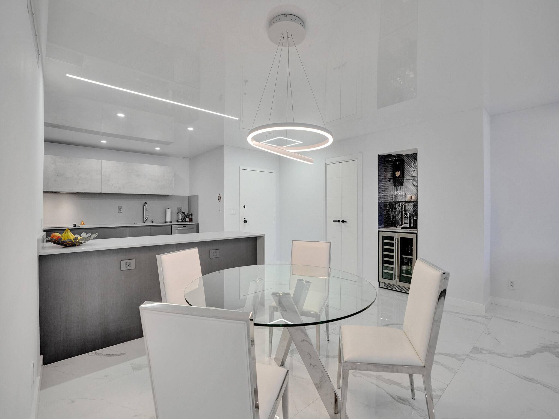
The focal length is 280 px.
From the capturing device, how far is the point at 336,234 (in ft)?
16.1

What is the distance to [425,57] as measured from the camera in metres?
2.28

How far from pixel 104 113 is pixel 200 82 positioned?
65.1 inches

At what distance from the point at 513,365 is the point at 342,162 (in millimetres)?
3431

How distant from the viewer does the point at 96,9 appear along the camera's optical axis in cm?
171

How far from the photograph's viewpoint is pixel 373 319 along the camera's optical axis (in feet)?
10.0

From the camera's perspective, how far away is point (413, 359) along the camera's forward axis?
1.42 meters

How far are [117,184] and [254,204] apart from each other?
107 inches

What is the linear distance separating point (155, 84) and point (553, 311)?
5.06 m

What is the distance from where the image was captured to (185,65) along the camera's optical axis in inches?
95.2

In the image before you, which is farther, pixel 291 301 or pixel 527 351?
pixel 527 351

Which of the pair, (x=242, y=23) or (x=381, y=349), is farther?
(x=242, y=23)

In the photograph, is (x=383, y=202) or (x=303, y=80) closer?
(x=303, y=80)

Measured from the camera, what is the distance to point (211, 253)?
316 centimetres

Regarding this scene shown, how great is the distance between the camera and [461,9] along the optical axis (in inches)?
69.6

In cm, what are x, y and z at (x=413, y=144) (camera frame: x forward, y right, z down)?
(394, 191, -93)

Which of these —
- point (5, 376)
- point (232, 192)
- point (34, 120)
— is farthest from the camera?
point (232, 192)

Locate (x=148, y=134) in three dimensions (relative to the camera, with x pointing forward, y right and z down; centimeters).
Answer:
(440, -209, -121)

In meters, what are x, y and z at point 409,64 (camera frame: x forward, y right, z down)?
(2.39, 1.12, -1.26)

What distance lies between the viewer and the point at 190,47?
85.0 inches

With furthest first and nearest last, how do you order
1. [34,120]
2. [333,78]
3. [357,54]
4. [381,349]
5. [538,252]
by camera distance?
[538,252] → [333,78] → [357,54] → [34,120] → [381,349]

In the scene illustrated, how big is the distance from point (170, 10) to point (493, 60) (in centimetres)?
258

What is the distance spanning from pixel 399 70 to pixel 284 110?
1477mm
